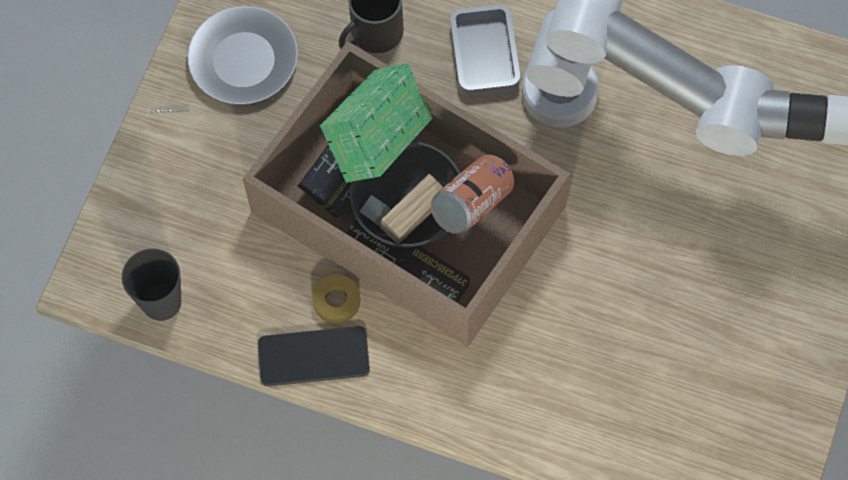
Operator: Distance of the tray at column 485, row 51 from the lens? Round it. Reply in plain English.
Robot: The distance between the lens and the tray at column 485, row 51 is 10 ft.
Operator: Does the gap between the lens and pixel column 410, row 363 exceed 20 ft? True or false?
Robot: False.
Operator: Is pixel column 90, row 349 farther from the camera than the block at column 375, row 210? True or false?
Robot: True.
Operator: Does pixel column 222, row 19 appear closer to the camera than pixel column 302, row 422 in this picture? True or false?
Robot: True.
